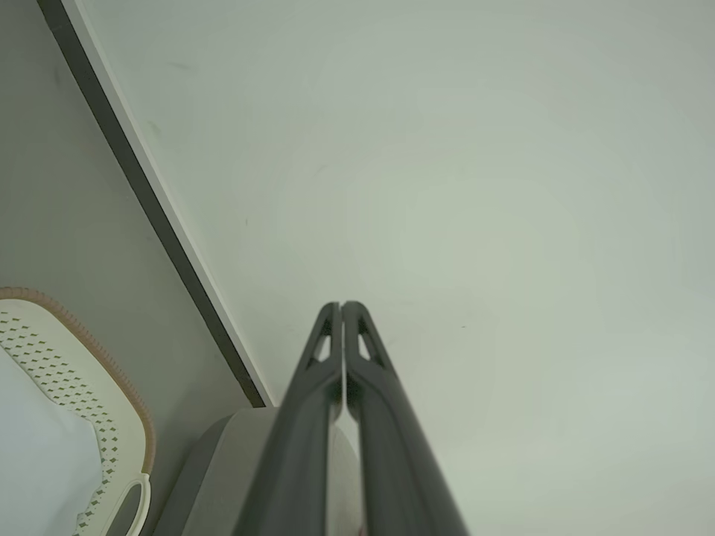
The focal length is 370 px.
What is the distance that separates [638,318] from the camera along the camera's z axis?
2.559 ft

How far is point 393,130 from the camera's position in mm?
615

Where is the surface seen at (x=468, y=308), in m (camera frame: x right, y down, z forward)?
(0.235, 0.087, 0.790)

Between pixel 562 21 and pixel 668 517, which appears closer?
pixel 562 21

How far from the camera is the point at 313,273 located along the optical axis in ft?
2.51

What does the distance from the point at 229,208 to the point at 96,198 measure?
0.22 m

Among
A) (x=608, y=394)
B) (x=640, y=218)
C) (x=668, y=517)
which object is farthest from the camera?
(x=668, y=517)

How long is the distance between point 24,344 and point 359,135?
54.7 cm

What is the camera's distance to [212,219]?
713mm

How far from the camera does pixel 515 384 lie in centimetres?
89.6

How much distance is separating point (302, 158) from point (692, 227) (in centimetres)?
71.1

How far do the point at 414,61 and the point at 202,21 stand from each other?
0.33m

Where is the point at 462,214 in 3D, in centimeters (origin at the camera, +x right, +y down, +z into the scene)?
(19.2, -9.9, 68.5)

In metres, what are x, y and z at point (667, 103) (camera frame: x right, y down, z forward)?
(0.476, -0.252, 0.576)

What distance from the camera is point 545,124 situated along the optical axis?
1.978 feet

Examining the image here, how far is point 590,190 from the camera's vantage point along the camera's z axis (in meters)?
0.65

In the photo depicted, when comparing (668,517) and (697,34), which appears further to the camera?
(668,517)

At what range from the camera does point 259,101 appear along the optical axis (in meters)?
0.60

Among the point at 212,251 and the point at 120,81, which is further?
the point at 212,251

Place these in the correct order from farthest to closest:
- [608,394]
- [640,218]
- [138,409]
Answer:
[608,394]
[640,218]
[138,409]

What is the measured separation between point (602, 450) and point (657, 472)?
0.693ft

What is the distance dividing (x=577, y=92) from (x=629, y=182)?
18.8 cm

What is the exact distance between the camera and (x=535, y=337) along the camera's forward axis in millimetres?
820
